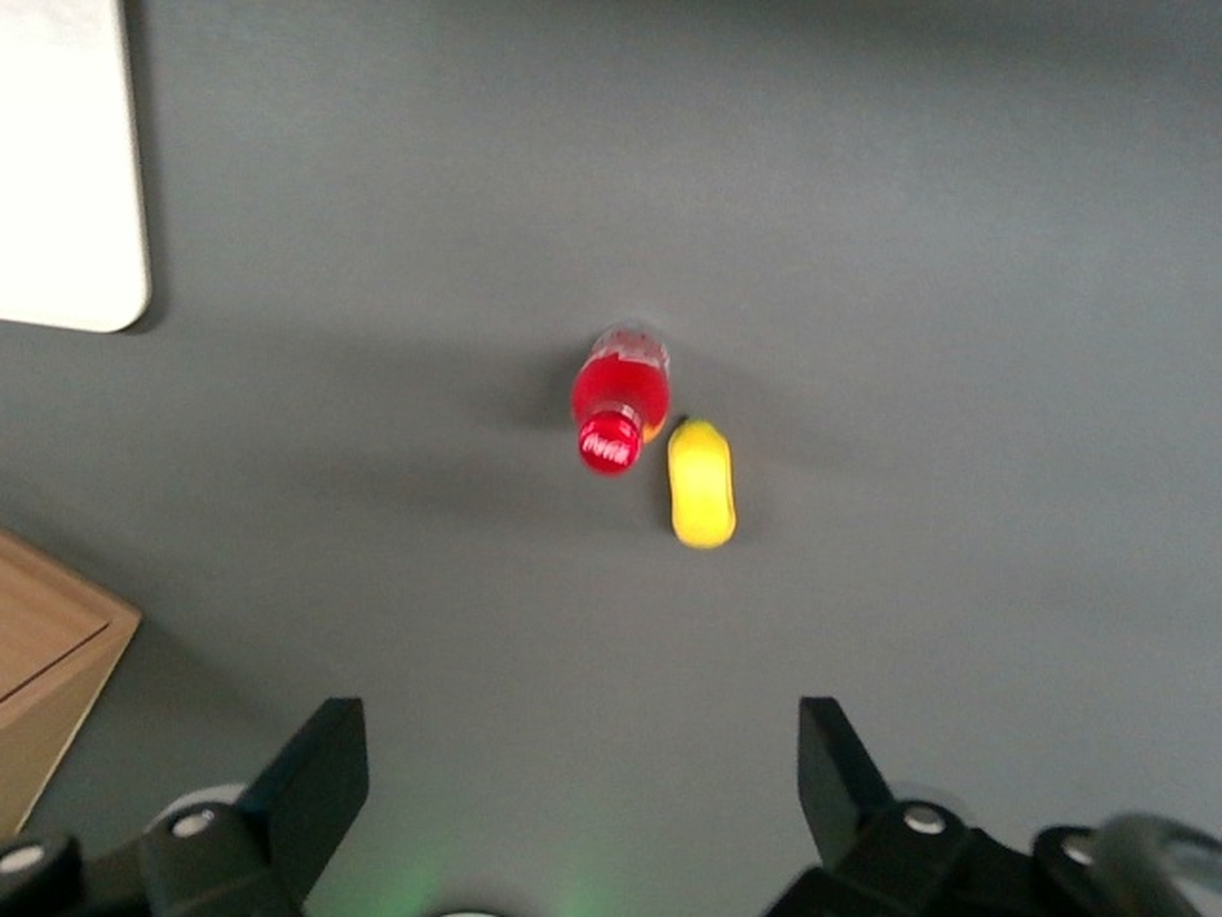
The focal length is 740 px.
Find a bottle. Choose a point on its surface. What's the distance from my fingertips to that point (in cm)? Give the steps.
Where the fingertips would meet: at (573, 712), depth ≈ 15.5 cm
Bottle: at (621, 390), depth ≈ 35.7 cm
Forward = object depth - fingertip depth = 35.7 - 15.5 = 20.2 cm
Right of the fingertips ≈ 1.1 cm
Down from the fingertips ≈ -8.7 cm
Total distance = √(forward² + right² + down²) = √(20.2² + 1.1² + (-8.7)²) = 22.0 cm
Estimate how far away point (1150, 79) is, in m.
0.417
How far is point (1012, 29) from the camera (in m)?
0.413
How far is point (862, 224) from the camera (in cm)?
44.9
